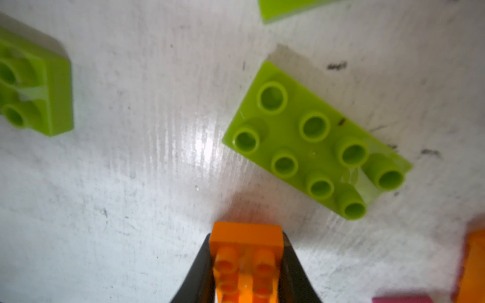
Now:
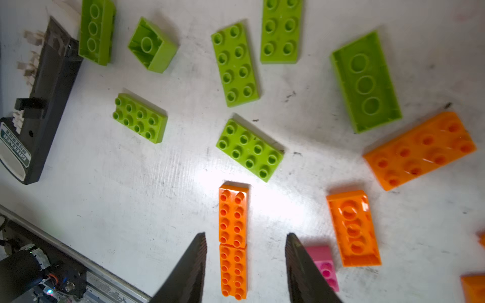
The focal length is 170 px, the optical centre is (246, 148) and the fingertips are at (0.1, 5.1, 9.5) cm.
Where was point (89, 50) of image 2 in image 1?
out of view
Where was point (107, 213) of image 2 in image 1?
[12, 254]
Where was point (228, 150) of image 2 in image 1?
[264, 154]
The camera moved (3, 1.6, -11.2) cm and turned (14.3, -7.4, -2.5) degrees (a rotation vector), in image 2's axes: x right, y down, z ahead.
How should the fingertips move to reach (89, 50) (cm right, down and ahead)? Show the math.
Match in image 1: out of view, so can't triangulate
Depth by eye ≈ 18.4 cm
Right of the camera ≈ -17.0 cm
Down from the camera ≈ -9.9 cm
Offset = (right, down, depth) - fingertips = (-17.0, -9.9, 18.4) - (0.1, 5.1, 9.5) = (-17.1, -15.0, 8.9) cm
Between the fingers? no
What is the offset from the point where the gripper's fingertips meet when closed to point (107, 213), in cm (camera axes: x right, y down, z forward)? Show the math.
Match in image 1: (12, 254)
Lens distortion: small
Without the rotation = (12, 254) rotated by (-14.3, 7.4, 2.5) degrees = (27, 288)
Disparity in x = 27 - 107 = -80 px
Pixels from centre = 27 - 246 = -219 px
Depth = (focal length · move right - pixels from centre · move ahead) / disparity = (170 · 3 - (-219) · (-11.2)) / (-80) = (510 - 2452.8) / (-80) = -1942.8 / (-80) = 24.3 cm
Right of the camera ≈ -19.9 cm
Down from the camera ≈ 8.6 cm
Offset = (right, down, depth) - fingertips = (-19.9, 8.6, 24.3) - (0.1, 5.1, 9.5) = (-20.0, 3.5, 14.8) cm
Between the fingers? no
